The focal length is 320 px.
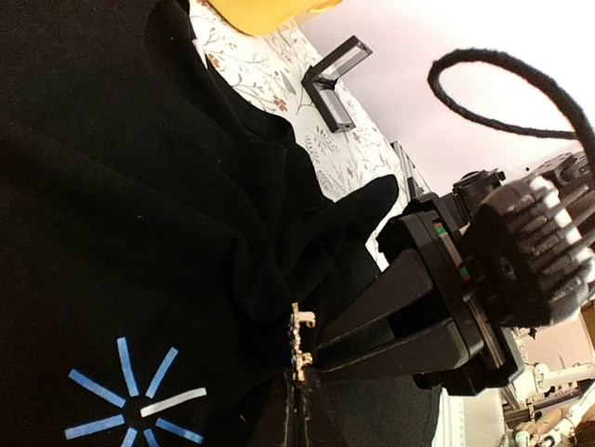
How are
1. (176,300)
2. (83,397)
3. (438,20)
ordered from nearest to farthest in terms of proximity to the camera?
(83,397), (176,300), (438,20)

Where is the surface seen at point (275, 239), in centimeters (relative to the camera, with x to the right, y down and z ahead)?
(-1.0, 1.1, 16.8)

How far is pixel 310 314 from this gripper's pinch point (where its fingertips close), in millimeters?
25

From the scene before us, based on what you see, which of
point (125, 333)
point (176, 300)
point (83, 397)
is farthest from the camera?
point (176, 300)

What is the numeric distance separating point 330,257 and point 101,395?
153mm

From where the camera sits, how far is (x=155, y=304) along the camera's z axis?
10.7 centimetres

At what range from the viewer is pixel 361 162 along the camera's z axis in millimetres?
370

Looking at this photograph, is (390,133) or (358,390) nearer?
(358,390)

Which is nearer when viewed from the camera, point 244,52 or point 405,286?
point 405,286

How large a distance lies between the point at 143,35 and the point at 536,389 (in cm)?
117.4

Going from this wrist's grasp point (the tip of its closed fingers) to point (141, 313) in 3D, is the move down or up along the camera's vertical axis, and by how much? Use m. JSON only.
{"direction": "up", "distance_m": 0.018}

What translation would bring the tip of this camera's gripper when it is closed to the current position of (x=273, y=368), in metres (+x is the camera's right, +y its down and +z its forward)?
(-0.010, 0.017, 0.041)

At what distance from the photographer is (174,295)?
0.376 feet

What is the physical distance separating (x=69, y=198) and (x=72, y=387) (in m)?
0.06

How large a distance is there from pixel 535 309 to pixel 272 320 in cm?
10.7

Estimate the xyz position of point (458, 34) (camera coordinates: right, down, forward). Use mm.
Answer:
(288, -324, 442)

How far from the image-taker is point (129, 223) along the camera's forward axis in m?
0.11

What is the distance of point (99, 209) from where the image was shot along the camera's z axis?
4.03 inches

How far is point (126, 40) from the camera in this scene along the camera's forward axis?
142mm

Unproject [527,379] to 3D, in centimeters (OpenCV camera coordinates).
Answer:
(72.5, 49.7, 71.6)

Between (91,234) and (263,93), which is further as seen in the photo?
(263,93)

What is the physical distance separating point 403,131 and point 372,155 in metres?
0.23

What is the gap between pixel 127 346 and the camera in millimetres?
91

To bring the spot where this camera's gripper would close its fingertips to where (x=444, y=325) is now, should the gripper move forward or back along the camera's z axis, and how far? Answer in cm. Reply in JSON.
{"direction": "forward", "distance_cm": 2.1}

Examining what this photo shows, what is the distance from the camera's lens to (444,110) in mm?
553

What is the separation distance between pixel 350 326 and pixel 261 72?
0.23 m

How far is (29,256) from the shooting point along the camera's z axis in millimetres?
76
